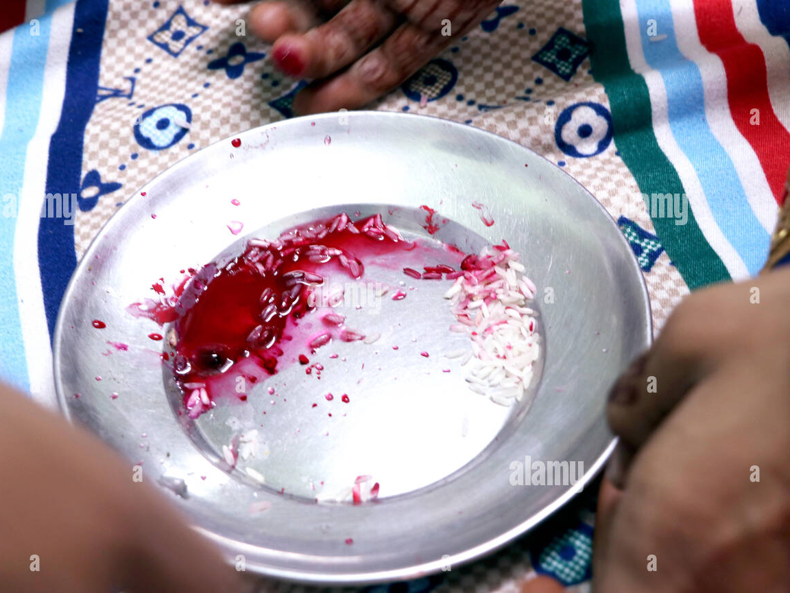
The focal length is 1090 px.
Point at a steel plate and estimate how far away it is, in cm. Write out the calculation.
Location: (379, 379)
Endpoints: (58, 366), (647, 335)
Apparent size = √((647 - 58)² + (366 - 335)²) = 590 px
Physical size ≈ 25.0 cm
Depth = focal length × physical size / apparent size = 1090 × 25.0 / 590 = 46.2 cm
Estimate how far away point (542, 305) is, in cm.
47.6
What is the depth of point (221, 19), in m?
0.61
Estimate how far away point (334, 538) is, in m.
0.42
